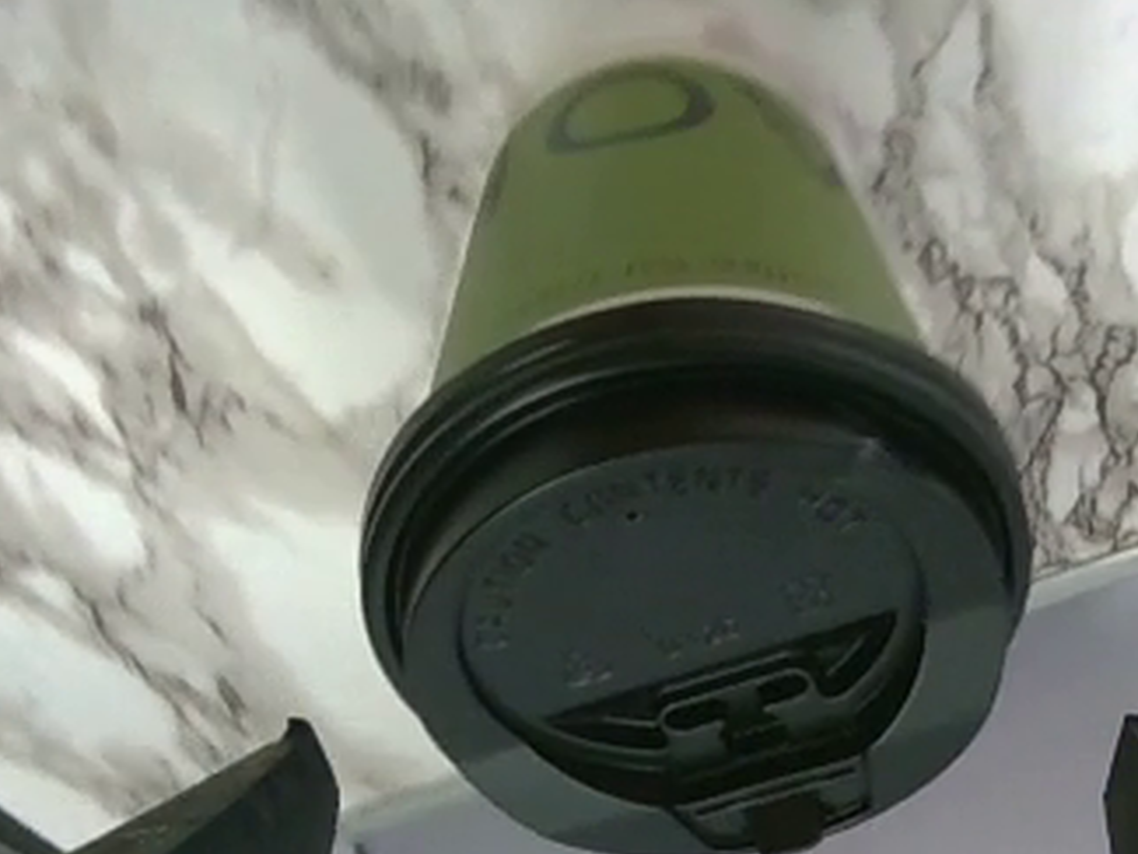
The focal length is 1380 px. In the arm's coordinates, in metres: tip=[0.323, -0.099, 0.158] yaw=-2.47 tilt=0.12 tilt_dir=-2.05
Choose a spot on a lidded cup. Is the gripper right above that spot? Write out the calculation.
Lidded cup: pixel (684, 561)
Going straight down, the gripper lands at: (691, 575)
Offset right in the picture ≈ -0.001 m
Offset up in the picture ≈ 0.002 m
Picture right, in the arm's axes = (cos(yaw), sin(yaw)) = (cos(-2.47), sin(-2.47)) = (-0.783, -0.622)
Picture up, in the arm's axes = (-sin(yaw), cos(yaw)) = (0.622, -0.783)
Move = offset right * picture right + offset up * picture up = -0.001 * (-0.783, -0.622) + 0.002 * (0.622, -0.783) = (0.002, -0.001) m
Target = tip + move = (0.323, -0.099) + (0.002, -0.001) = (0.325, -0.100) m
Distance to move = sqrt(0.002^2 + (-0.001)^2) = 0.002 m
Lined up (within 0.02 m)? 0.002 < 0.02, so yes
